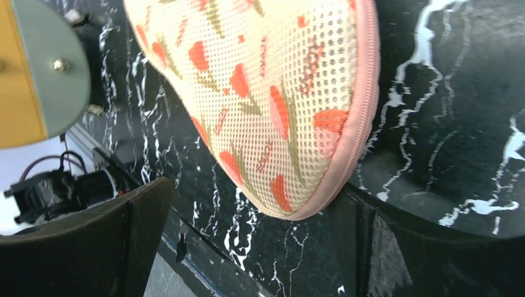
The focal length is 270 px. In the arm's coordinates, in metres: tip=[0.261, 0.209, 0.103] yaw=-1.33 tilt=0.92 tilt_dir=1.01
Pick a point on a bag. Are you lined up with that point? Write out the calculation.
Bag: pixel (290, 136)
Where the gripper would land, going straight down: (259, 177)
Gap right in the image ≈ 0.023 m
Gap up in the image ≈ 0.028 m
Image right, in the arm's axes = (cos(yaw), sin(yaw)) = (cos(-1.33), sin(-1.33)) = (0.238, -0.971)
Image up, in the arm's axes = (-sin(yaw), cos(yaw)) = (0.971, 0.238)
Move = gap right × image right + gap up × image up = 0.023 × (0.238, -0.971) + 0.028 × (0.971, 0.238) = (0.033, -0.016) m
Goal = tip + move = (0.261, 0.209) + (0.033, -0.016) = (0.294, 0.193) m
Length of the move = √(0.033² + (-0.016)²) = 0.037 m
Lined up (within 0.02 m)? 0.037 ≥ 0.02, so no
